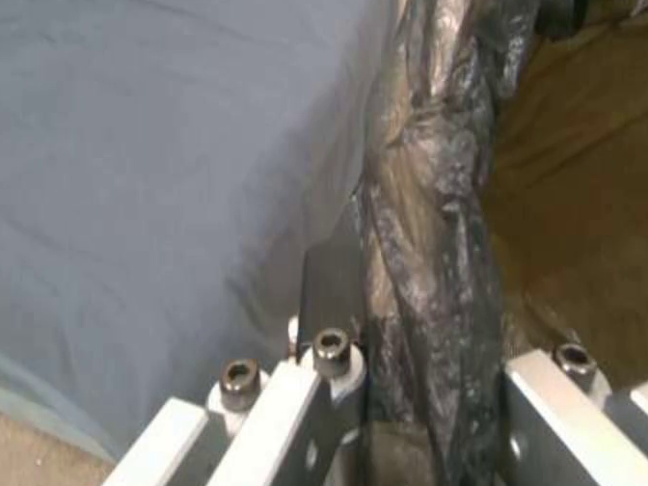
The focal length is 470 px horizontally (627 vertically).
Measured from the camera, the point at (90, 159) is 44.4 centimeters away.
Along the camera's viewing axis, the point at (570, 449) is 7.6 centimeters out.
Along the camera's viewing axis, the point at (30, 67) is 54.4 centimeters out.
